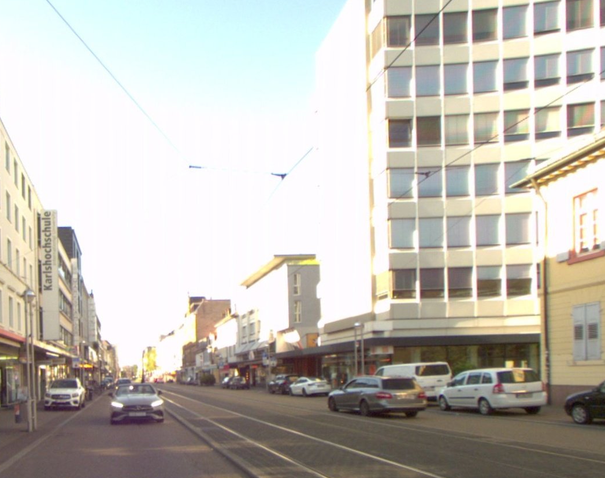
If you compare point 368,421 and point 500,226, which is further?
point 500,226

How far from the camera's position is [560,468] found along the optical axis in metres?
9.48

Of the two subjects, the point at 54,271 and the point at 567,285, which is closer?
the point at 567,285

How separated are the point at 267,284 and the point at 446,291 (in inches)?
1115

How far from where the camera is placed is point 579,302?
76.3 ft

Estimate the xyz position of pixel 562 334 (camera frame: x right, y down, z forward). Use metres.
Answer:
(9.35, 3.93, 23.74)

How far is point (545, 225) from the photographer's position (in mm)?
25462

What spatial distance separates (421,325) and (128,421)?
24.7 metres

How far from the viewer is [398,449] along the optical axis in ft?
35.6

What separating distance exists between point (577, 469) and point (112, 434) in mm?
10659

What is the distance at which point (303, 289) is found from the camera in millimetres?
56733

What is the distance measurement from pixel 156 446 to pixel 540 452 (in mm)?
7647

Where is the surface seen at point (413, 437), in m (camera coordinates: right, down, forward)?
(2.58, 4.66, 13.20)

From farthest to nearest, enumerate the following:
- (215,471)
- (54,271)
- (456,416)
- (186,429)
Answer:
(54,271)
(456,416)
(186,429)
(215,471)

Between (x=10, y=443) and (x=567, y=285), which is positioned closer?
(x=10, y=443)

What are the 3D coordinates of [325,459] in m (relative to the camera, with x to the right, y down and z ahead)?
(0.48, 3.94, 9.61)

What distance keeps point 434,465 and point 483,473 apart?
2.56ft

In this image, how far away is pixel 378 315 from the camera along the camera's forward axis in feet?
125

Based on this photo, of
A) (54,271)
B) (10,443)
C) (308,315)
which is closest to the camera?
(10,443)

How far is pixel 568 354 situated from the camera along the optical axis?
23.3 metres

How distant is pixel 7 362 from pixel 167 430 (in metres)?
18.7

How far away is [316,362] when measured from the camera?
5541 centimetres

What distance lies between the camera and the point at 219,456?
979cm
